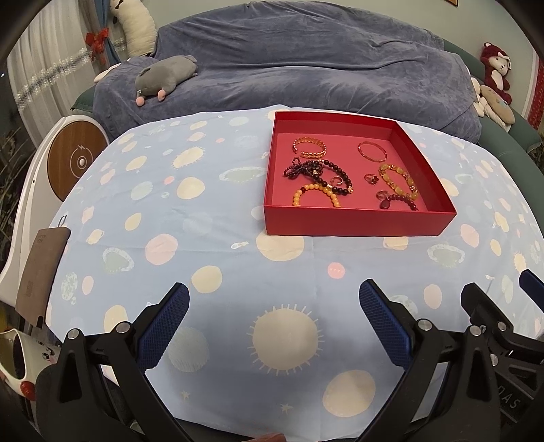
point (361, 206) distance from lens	10.3 inches
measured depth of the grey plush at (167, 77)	30.3 inches
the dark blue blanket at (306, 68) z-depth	34.8 inches
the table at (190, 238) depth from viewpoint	9.6 inches
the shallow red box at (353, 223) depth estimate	8.3 inches
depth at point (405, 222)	8.1 inches
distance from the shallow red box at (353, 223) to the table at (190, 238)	7.5 inches
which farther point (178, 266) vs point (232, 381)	Point (178, 266)
